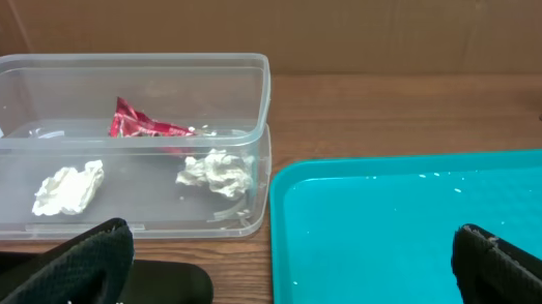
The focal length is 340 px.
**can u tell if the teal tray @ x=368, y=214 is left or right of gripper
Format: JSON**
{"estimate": "right"}

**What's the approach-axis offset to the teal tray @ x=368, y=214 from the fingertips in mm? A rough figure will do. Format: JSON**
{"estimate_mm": 179}

